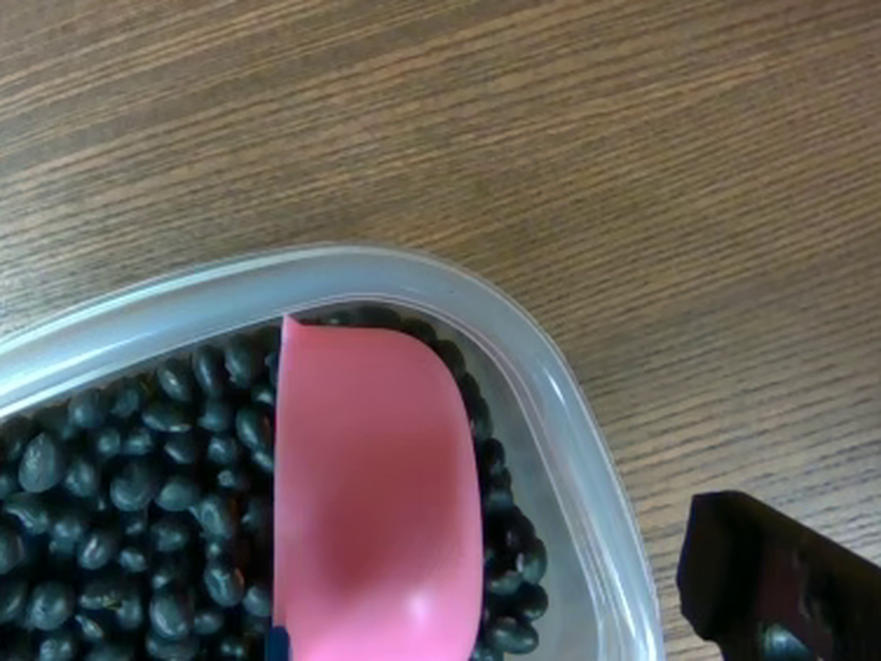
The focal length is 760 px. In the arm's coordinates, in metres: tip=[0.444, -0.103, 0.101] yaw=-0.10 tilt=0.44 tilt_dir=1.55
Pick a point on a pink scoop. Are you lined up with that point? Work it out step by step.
Pink scoop: at (378, 566)
Going straight down, the gripper lands at: (344, 455)
Gap right in the picture ≈ 0.006 m
Gap up in the picture ≈ -0.019 m
Picture right, in the arm's axes = (cos(yaw), sin(yaw)) = (cos(-0.10), sin(-0.10)) = (0.995, -0.100)
Picture up, in the arm's axes = (-sin(yaw), cos(yaw)) = (0.100, 0.995)
Move = gap right × picture right + gap up × picture up = 0.006 × (0.995, -0.100) + (-0.019) × (0.100, 0.995) = (0.004, -0.020) m
Goal = tip + move = (0.444, -0.103) + (0.004, -0.020) = (0.448, -0.123) m
Length of the move = √(0.004² + (-0.020)²) = 0.02040 m
Lined up (within 0.02 m)? 0.02040 ≥ 0.02, so no
